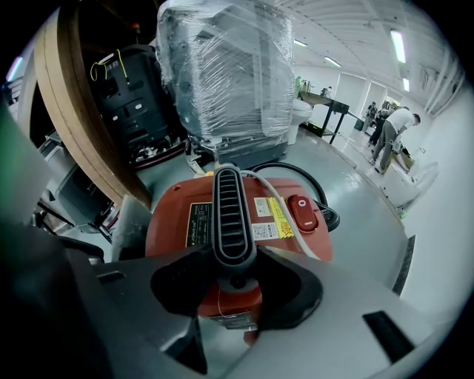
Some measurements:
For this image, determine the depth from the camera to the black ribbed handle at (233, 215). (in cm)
Maybe 9.6 centimetres.
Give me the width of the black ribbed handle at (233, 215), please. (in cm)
Best guess: 3.4 centimetres.
